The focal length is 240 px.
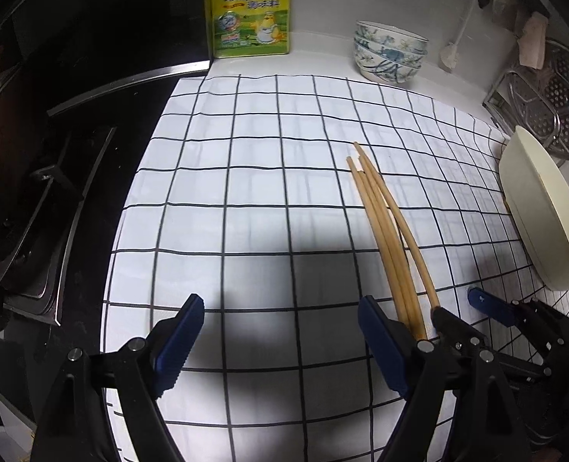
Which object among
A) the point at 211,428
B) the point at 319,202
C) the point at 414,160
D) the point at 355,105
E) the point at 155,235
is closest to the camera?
the point at 211,428

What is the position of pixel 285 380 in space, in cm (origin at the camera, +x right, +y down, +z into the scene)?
(0.1, 9.4, 12.7)

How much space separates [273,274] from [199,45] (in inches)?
13.83

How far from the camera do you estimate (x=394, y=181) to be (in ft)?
0.690

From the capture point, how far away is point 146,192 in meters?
0.170

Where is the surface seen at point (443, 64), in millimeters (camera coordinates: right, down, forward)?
(355, -374, 335)

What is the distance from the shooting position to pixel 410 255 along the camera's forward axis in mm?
176

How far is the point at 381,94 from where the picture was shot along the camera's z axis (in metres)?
0.265

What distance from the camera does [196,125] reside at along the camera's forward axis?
0.214 meters

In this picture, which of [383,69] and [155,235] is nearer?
[155,235]

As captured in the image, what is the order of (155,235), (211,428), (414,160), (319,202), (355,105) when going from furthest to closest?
(355,105), (414,160), (319,202), (155,235), (211,428)

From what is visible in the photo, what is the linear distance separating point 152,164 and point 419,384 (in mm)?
235

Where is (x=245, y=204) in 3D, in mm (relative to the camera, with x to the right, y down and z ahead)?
(-30, -20, 181)

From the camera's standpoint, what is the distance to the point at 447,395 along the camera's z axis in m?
0.122

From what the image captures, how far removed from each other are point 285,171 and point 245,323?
12.8 cm

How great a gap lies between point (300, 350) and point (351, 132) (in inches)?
8.62

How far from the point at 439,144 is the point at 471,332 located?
249mm

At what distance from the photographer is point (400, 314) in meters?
0.151

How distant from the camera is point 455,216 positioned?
20.2 centimetres

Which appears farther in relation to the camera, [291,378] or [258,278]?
[258,278]

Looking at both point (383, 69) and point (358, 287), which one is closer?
point (358, 287)

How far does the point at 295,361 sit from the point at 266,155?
0.556ft

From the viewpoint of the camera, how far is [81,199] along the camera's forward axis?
17.1cm
